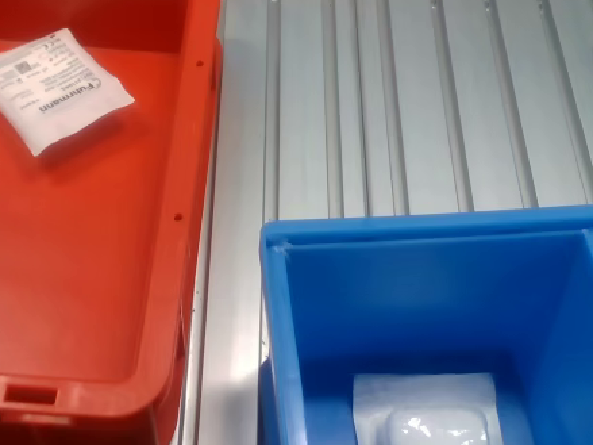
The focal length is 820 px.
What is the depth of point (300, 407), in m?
0.31
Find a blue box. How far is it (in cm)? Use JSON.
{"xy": [523, 295], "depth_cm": 39.2}
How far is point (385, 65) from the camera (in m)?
0.57
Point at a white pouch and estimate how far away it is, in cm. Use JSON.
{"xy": [430, 442], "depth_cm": 38.8}
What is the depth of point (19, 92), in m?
0.51
